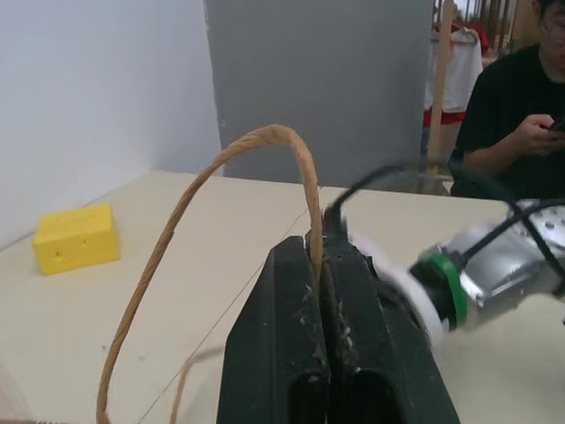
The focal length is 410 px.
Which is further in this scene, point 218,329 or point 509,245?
point 218,329

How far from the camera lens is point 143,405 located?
13.62 inches

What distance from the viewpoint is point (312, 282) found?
0.232ft

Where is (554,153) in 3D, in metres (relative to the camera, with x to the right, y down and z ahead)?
(0.592, -0.127, 0.890)

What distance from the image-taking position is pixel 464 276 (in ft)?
0.877

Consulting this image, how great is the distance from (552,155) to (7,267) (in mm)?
1053

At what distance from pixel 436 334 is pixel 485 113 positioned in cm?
81.9

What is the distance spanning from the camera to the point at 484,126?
92.9 centimetres

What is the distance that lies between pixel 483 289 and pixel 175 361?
0.284m

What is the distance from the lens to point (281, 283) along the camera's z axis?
7.1 cm

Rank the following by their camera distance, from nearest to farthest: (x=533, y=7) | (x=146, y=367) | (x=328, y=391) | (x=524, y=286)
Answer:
(x=328, y=391) < (x=524, y=286) < (x=146, y=367) < (x=533, y=7)

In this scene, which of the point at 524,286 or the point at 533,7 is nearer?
the point at 524,286

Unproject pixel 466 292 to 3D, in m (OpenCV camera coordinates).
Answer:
(0.119, 0.052, 0.263)

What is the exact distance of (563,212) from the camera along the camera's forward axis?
0.283 m

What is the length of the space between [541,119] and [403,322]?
968 millimetres

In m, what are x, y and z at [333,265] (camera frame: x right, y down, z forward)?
(0.010, 0.010, 0.076)

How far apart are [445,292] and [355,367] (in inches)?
9.20

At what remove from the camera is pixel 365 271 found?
0.245 feet

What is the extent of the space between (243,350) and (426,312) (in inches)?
8.79

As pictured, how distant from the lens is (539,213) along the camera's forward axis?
0.935ft

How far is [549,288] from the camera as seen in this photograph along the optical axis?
0.275 metres

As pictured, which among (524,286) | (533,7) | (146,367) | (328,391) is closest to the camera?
(328,391)
